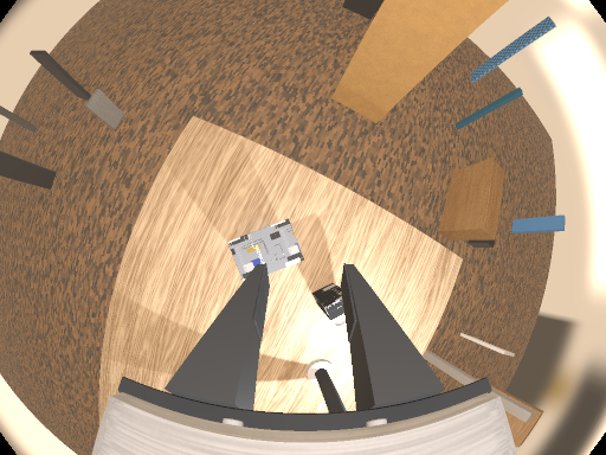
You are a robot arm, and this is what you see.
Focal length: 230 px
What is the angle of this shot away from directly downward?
10°
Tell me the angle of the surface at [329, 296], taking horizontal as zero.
89°
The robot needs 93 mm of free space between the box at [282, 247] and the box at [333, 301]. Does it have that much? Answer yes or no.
Yes
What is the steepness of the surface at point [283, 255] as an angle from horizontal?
0°
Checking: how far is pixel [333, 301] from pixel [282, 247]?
194 mm
